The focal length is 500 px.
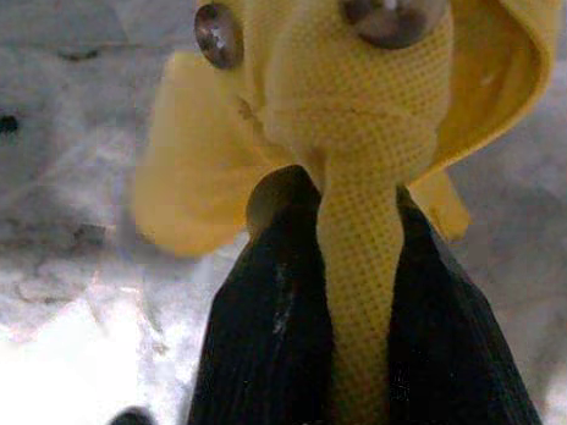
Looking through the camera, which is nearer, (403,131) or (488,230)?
(403,131)

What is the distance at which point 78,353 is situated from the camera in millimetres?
698

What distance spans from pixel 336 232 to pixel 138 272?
68.8 centimetres

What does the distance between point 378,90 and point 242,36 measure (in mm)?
30

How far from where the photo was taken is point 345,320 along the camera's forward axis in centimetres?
5.9

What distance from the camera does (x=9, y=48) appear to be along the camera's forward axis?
0.86m

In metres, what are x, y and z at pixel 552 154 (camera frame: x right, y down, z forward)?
(0.364, -0.078, 0.658)

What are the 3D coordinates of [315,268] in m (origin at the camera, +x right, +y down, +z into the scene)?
(0.004, 0.007, 0.060)

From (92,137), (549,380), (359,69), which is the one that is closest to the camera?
(359,69)

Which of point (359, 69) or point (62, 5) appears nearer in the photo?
point (359, 69)

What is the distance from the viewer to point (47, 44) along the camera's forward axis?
2.779 feet

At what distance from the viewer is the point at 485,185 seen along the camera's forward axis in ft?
2.17

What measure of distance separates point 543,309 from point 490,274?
0.07m

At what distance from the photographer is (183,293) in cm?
69.1

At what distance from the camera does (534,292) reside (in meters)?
0.63

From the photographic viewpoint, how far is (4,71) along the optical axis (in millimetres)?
851

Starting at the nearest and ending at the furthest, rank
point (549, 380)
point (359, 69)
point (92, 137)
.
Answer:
point (359, 69) < point (549, 380) < point (92, 137)

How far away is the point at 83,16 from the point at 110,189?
333 millimetres

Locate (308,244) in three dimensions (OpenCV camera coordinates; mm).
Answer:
(3, 4, 62)

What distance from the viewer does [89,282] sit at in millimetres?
719

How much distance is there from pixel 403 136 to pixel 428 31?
0.01 m

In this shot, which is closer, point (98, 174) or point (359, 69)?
point (359, 69)

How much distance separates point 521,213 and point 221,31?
2.144 ft
